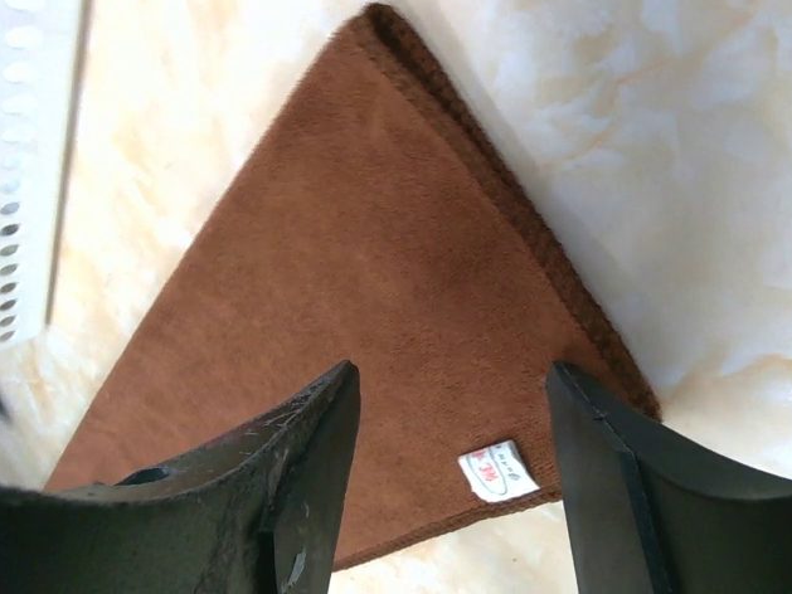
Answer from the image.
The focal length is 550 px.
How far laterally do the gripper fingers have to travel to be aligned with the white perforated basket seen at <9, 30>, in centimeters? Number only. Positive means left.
15.8
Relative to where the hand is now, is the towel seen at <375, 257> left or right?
left
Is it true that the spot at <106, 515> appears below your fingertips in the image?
Yep.
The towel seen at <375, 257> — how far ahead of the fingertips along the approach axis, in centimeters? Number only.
4.1
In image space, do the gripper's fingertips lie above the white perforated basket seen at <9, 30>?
Nope.
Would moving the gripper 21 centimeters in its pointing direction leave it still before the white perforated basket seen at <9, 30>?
Nope.
